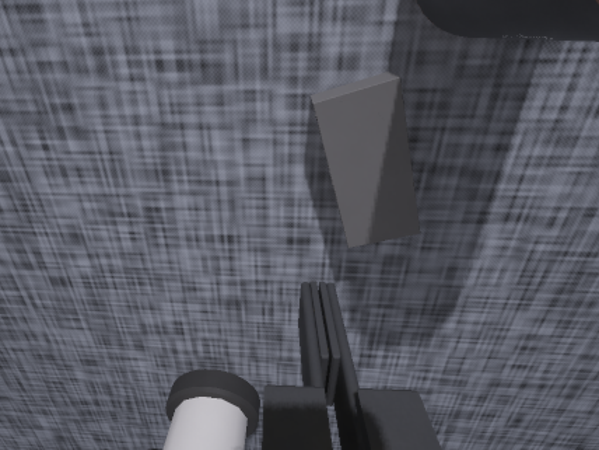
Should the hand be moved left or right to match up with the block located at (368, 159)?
right
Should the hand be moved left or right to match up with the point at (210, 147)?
left
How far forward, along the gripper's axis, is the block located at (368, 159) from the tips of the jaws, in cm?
8.4
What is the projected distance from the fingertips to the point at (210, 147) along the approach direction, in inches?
4.4
